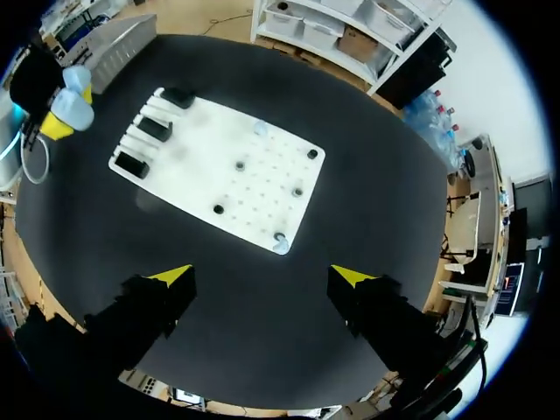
Measured point to point, the pale blue earbud near <280, 246> and the spot at pixel <409, 94> are 1788 mm apart.
The spot at pixel <252, 200> appears at a camera distance of 229 mm.
From the lens, the board near <179, 179> is about 218 mm away.
The range from the camera to the pale blue earbud near <280, 246> is 213 mm.
